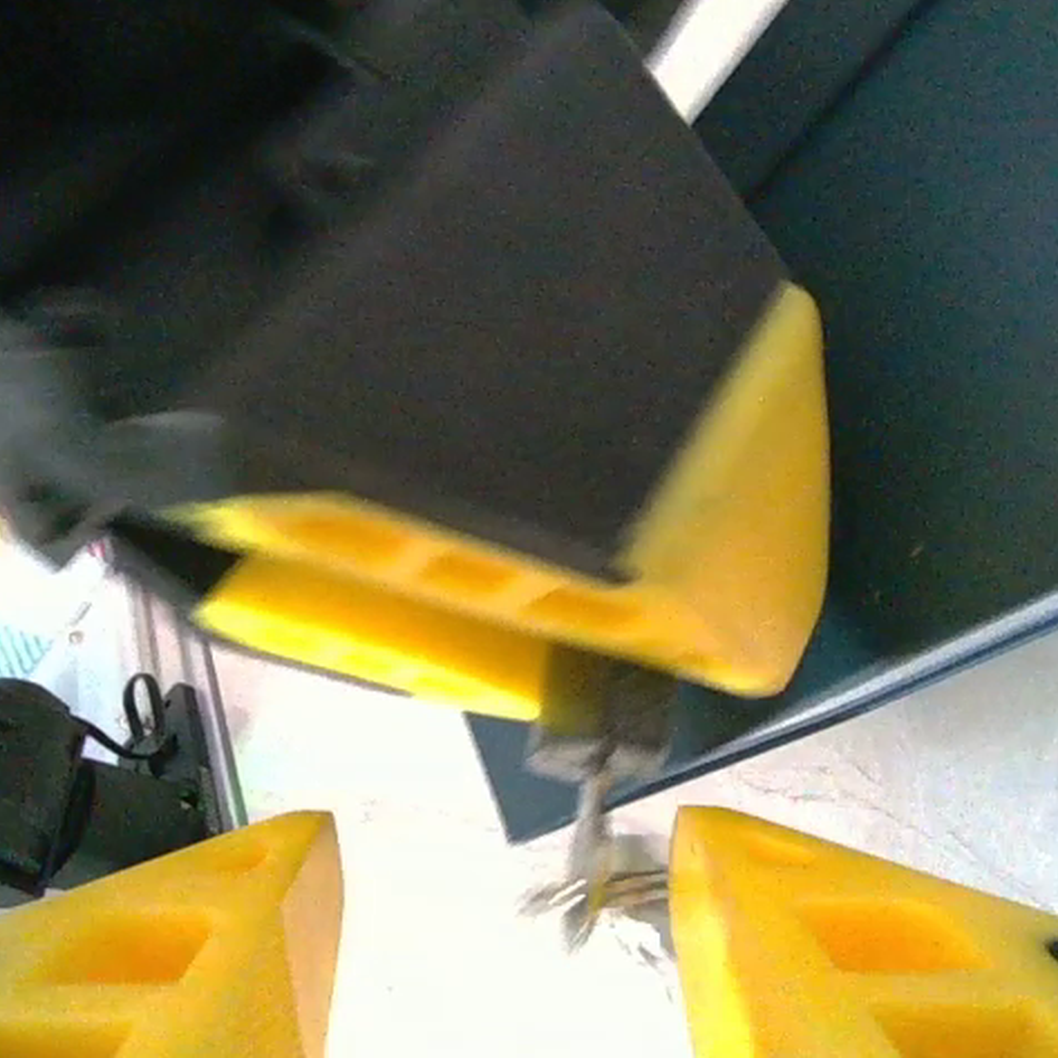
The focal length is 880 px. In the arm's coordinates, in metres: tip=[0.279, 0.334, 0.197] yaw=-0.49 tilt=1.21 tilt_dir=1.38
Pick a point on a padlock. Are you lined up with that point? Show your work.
Padlock: pixel (609, 710)
Where the gripper would land if lowered vertically: (988, 1031)
Gap right in the picture ≈ 0.015 m, ignoring height (the point only appears left of the landing spot because of the viewpoint)
Gap up in the picture ≈ 0.012 m
Picture right, in the arm's axes = (cos(yaw), sin(yaw)) = (cos(-0.49), sin(-0.49)) = (0.882, -0.471)
Picture up, in the arm's axes = (-sin(yaw), cos(yaw)) = (0.471, 0.882)
Move = gap right · picture right + gap up · picture up = 0.015 · (0.882, -0.471) + 0.012 · (0.471, 0.882) = (0.019, 0.004) m
New position = tip + move = (0.279, 0.334) + (0.019, 0.004) = (0.298, 0.338) m
Distance to move = √(0.019² + 0.004²) = 0.019 m
Lined up (within 0.02 m)? 0.019 < 0.02, so yes
